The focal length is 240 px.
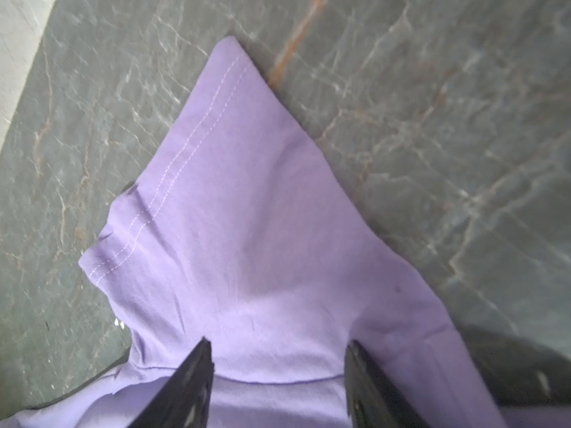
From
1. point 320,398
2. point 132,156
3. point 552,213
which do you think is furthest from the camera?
point 132,156

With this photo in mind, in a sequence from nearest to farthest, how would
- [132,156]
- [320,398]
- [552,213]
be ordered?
[552,213], [320,398], [132,156]

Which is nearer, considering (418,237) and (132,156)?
(418,237)

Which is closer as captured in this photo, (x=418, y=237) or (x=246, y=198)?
(x=418, y=237)

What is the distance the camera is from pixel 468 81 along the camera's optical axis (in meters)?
0.07

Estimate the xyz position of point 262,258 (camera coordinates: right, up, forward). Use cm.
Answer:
(-1.1, -1.9, 10.8)

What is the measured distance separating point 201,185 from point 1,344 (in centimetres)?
43.0

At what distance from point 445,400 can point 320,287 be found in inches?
2.10

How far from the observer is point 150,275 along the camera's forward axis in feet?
0.48

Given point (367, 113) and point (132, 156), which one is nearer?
point (367, 113)

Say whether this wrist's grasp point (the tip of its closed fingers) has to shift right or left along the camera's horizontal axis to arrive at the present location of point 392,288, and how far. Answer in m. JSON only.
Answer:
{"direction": "right", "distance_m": 0.041}

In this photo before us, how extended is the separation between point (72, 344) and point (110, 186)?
0.16 meters

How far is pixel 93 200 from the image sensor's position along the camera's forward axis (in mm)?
172

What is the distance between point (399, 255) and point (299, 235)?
38 millimetres

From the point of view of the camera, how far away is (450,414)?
3.22 inches

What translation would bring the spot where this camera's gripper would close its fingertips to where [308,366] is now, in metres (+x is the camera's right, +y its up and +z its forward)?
(0.013, -0.012, 0.011)

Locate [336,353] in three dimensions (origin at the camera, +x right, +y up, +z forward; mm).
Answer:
(21, -54, 98)

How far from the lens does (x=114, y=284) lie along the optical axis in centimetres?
15.7

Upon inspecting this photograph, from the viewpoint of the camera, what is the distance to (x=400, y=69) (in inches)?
3.17

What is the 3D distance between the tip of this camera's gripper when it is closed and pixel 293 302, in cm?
1.8

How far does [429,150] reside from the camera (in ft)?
0.26

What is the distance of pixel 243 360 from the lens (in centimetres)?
12.1

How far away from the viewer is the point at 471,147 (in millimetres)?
75

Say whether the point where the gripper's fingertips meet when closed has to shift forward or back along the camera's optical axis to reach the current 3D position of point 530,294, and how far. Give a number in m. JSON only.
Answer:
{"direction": "back", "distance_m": 0.022}

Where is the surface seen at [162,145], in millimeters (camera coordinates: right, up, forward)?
(-67, 35, 129)

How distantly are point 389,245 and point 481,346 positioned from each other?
4.0 cm

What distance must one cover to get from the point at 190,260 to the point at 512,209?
13.3 cm
